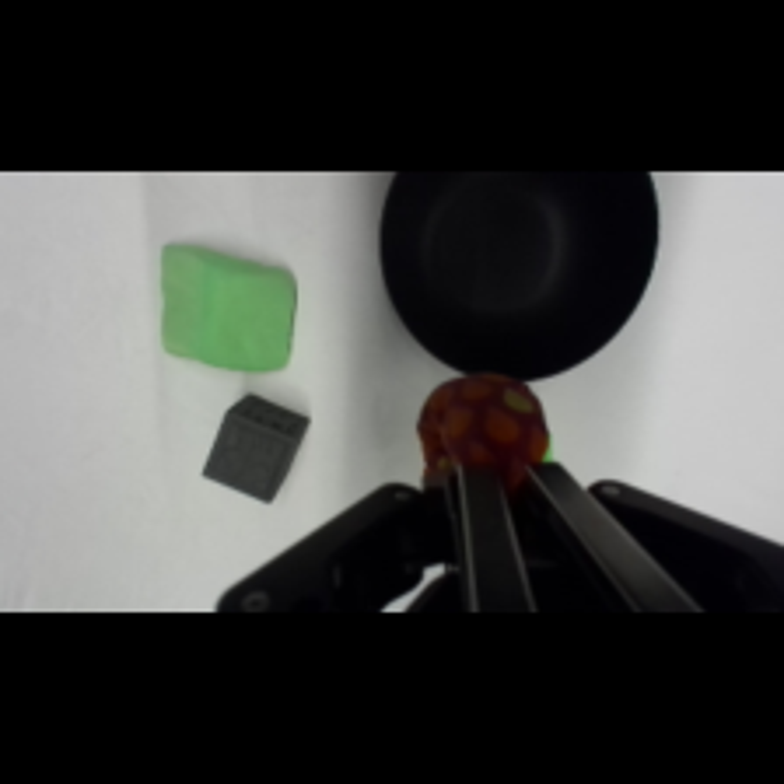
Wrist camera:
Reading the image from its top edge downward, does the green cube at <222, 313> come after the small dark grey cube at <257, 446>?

no

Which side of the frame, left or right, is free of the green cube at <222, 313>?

right

